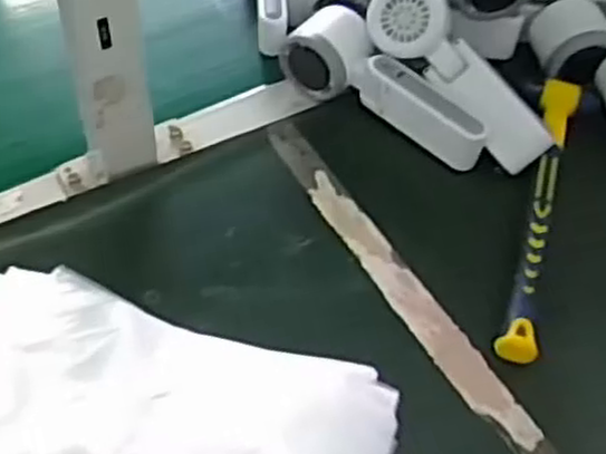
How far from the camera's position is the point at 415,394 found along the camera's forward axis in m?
0.550

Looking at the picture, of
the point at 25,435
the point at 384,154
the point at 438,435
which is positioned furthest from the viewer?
the point at 384,154

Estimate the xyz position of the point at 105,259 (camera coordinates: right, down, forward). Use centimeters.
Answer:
(-12.8, 2.1, 55.5)

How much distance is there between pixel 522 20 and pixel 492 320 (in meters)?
0.263

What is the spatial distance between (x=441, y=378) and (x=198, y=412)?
0.170 metres

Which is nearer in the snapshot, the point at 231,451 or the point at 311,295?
the point at 231,451

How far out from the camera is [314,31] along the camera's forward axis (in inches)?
25.81

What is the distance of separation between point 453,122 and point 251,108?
15.3 cm

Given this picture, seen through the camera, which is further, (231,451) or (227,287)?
(227,287)

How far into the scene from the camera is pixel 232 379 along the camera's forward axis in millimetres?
467

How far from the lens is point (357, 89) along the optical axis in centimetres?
66.0

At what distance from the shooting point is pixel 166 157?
0.624 metres

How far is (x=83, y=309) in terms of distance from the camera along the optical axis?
1.581 ft

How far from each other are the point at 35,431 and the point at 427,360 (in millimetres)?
243

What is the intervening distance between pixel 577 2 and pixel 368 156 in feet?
0.654

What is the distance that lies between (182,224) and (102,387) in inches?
6.36

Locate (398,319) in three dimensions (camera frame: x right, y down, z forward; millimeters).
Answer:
(61, 59, 566)

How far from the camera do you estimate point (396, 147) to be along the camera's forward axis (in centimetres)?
66.4

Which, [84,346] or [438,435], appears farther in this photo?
[438,435]

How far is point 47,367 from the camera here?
0.458m

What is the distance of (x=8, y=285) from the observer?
0.483 m

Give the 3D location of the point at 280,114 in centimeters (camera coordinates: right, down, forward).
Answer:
(-1.7, -8.7, 66.1)

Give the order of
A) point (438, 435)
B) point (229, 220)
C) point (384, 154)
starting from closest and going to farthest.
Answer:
point (438, 435) → point (229, 220) → point (384, 154)
